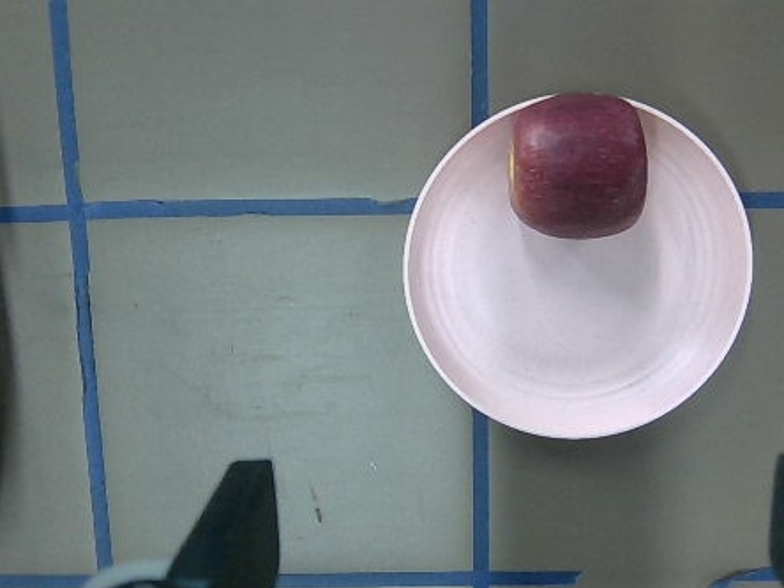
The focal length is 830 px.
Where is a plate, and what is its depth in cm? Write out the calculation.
Position in the image: (572, 339)
Edges: (405, 268), (751, 268)
Size in the image = 751 − 405 = 346 px
True size ≈ 19.6 cm
Depth = focal length × true size / size in the image = 830 × 19.6 / 346 = 47.0 cm
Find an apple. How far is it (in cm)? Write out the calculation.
Position in the image: (580, 159)
Edges: (578, 94), (578, 237)
Size in the image = 237 − 94 = 143 px
True size ≈ 7.3 cm
Depth = focal length × true size / size in the image = 830 × 7.3 / 143 = 42.4 cm
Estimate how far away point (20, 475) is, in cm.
51.6
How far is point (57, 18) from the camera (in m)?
0.472
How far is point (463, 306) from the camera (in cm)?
48.8
